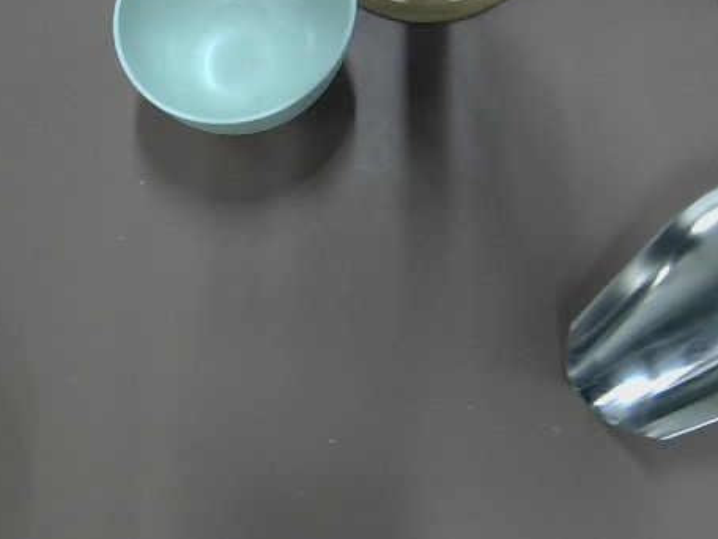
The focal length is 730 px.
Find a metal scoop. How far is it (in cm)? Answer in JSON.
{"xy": [669, 347], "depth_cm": 35.1}
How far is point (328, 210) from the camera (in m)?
0.417
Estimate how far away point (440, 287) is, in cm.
39.6
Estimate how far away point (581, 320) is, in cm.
36.4
